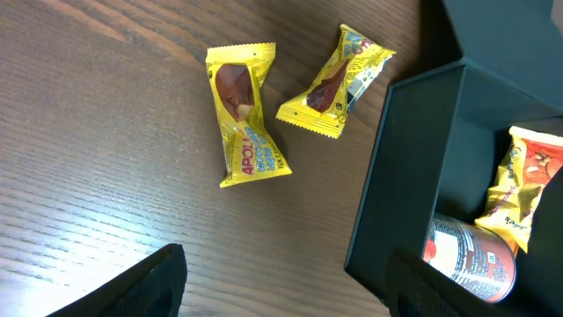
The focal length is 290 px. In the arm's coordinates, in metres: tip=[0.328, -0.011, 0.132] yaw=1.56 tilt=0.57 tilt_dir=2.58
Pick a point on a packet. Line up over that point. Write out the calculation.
Packet: at (237, 62)
Where the gripper would land: (225, 204)
Gap right in the picture ≈ 0.005 m
Gap up in the picture ≈ 0.108 m
Picture right, in the arm's axes = (cos(yaw), sin(yaw)) = (cos(1.56), sin(1.56)) = (0.011, 1.000)
Picture up, in the arm's axes = (-sin(yaw), cos(yaw)) = (-1.000, 0.011)
Move = gap right × picture right + gap up × picture up = 0.005 × (0.011, 1.000) + 0.108 × (-1.000, 0.011) = (-0.108, 0.006) m
Target = tip + move = (0.328, -0.011) + (-0.108, 0.006) = (0.220, -0.005) m
Length of the move = √((-0.108)² + 0.006²) = 0.108 m
Lined up before moving (within 0.02 m)? 0.108 ≥ 0.02, so no
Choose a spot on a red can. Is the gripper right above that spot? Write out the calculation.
Red can: at (468, 252)
Where the gripper would land: (225, 204)
Gap right in the picture ≈ 0.175 m
Gap up in the picture ≈ -0.033 m
Picture right, in the arm's axes = (cos(yaw), sin(yaw)) = (cos(1.56), sin(1.56)) = (0.011, 1.000)
Picture up, in the arm's axes = (-sin(yaw), cos(yaw)) = (-1.000, 0.011)
Move = gap right × picture right + gap up × picture up = 0.175 × (0.011, 1.000) + (-0.033) × (-1.000, 0.011) = (0.035, 0.175) m
Target = tip + move = (0.328, -0.011) + (0.035, 0.175) = (0.363, 0.164) m
Length of the move = √(0.035² + 0.175²) = 0.178 m
Lined up (within 0.02 m)? 0.178 ≥ 0.02, so no
